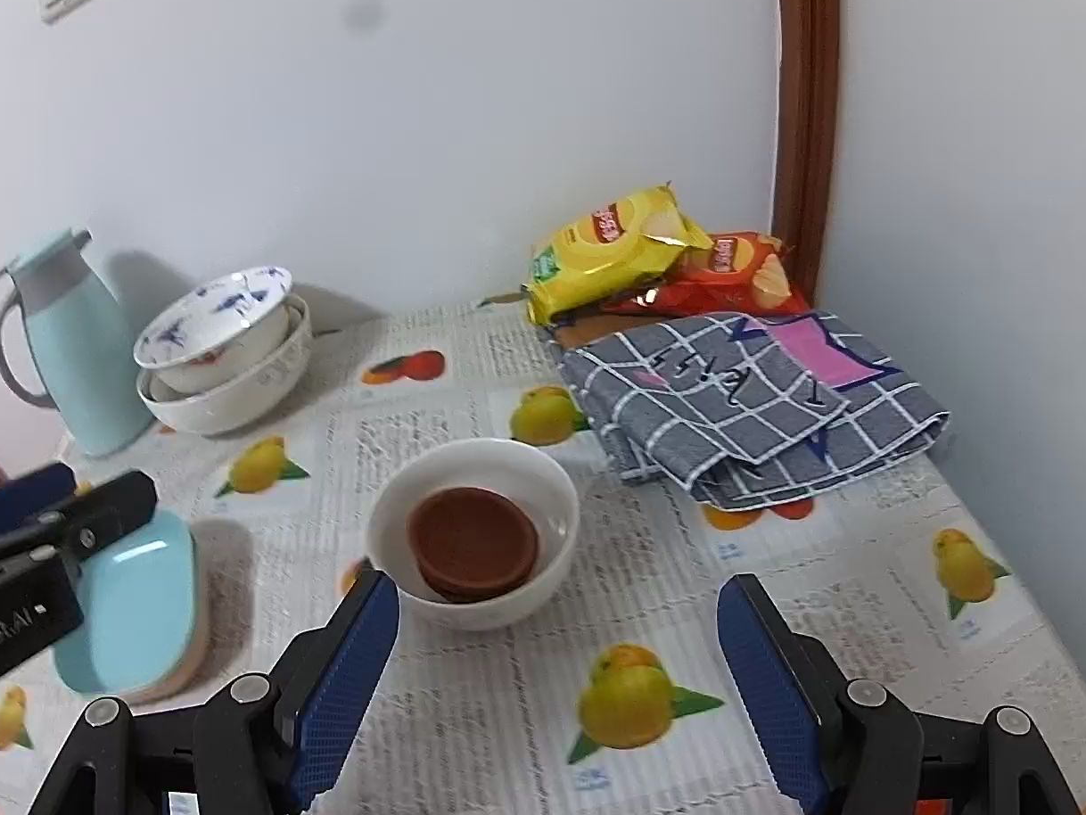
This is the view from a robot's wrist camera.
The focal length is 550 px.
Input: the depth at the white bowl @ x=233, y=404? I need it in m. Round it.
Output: 0.41 meters.
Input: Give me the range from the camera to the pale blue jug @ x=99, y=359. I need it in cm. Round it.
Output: 41 centimeters.
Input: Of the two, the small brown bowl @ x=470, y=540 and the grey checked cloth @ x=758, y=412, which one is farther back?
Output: The grey checked cloth.
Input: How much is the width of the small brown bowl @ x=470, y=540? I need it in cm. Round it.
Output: 7 centimeters.
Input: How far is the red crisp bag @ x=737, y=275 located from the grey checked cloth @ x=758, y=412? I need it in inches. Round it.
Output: 7 inches.
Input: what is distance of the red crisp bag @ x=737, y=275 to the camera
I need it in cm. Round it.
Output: 49 centimeters.
